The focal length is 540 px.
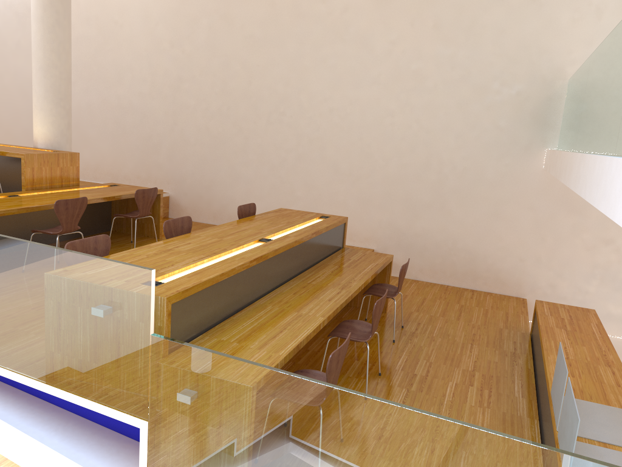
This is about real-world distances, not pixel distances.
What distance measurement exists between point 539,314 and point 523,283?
68.1 inches

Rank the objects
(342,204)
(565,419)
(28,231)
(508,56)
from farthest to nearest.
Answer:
1. (342,204)
2. (508,56)
3. (28,231)
4. (565,419)

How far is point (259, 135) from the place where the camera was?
24.0 feet

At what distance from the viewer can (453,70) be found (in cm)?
635

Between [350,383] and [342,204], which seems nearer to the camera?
[350,383]

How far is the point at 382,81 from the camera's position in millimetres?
6653

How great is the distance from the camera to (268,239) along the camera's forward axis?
4.17m

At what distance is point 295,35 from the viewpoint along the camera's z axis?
273 inches

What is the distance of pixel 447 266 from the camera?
672cm

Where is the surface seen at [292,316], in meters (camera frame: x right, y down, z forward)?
(-0.12, 0.53, 3.43)

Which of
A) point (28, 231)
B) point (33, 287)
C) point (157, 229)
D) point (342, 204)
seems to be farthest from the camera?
point (342, 204)

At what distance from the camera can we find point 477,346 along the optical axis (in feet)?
15.8

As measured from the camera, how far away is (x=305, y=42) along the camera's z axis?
6.91 meters

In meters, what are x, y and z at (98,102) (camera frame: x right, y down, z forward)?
(-3.22, -1.98, 8.16)

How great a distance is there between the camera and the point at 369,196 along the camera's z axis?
273 inches

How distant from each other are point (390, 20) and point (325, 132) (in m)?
1.55

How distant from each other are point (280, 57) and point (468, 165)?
110 inches

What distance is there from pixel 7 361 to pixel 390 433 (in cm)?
223

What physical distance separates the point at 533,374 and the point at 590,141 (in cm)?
188

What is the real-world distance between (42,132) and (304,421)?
5.57 metres

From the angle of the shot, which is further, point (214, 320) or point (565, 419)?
point (214, 320)

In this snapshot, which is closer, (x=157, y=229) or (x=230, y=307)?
(x=230, y=307)

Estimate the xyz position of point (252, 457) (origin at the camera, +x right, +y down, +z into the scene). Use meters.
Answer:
(-0.26, 1.00, 2.41)
